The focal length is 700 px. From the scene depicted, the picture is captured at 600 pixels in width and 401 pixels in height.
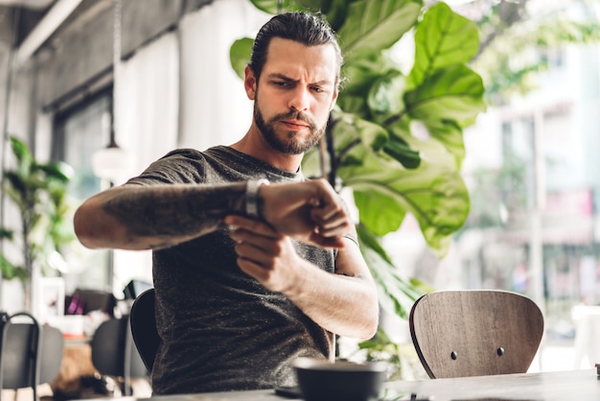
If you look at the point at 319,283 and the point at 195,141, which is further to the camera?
the point at 195,141

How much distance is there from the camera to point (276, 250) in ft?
3.63

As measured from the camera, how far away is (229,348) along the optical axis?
1338 mm

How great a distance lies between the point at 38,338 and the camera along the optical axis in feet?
11.3

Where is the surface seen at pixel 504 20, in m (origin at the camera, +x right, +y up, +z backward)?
(1.29, 1.13, -4.37)

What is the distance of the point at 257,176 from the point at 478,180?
321cm

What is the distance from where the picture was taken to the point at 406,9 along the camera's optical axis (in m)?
2.65

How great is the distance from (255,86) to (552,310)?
3148mm

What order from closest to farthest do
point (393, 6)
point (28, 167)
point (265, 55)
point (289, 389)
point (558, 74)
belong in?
point (289, 389)
point (265, 55)
point (393, 6)
point (558, 74)
point (28, 167)

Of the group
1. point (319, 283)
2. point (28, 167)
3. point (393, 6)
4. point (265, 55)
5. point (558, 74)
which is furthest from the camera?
point (28, 167)

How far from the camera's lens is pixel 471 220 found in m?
4.54

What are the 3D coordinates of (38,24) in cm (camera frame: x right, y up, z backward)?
(-318, 214, -846)

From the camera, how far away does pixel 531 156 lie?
437cm

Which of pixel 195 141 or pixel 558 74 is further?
pixel 195 141

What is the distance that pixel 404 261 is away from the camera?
4.73m

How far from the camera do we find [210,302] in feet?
4.57

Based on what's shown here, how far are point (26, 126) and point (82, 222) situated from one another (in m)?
9.11

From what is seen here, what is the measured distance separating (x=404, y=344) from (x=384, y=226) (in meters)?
0.53

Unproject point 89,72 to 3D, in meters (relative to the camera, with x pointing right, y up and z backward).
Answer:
(-2.54, 1.54, -8.40)

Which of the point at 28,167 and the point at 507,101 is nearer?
the point at 507,101

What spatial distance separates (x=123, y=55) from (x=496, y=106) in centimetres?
433

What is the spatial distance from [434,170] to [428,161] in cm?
10

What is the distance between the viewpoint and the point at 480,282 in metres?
4.51
